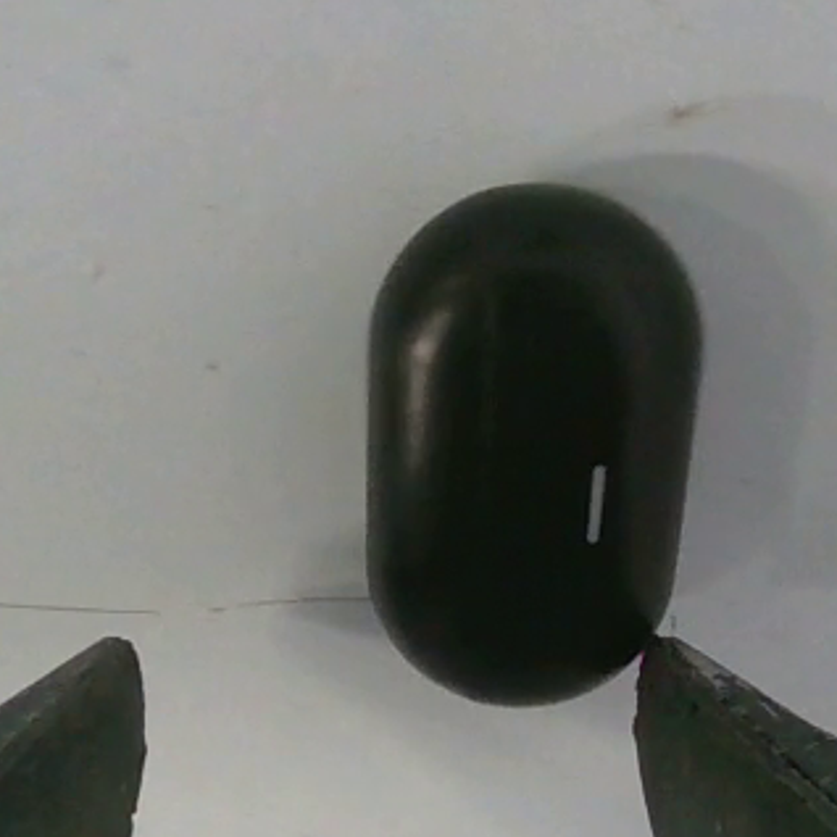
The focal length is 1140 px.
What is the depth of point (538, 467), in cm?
13.1
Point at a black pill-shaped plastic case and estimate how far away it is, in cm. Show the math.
Position in the image: (532, 354)
Edges: (529, 704), (536, 185)
Size in the image = √((536 − 529)² + (704 − 185)²) = 519 px
Physical size ≈ 6.3 cm
Depth = focal length × physical size / size in the image = 1140 × 6.3 / 519 = 13.8 cm
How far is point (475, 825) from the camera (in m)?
0.182
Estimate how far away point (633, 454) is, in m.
0.131
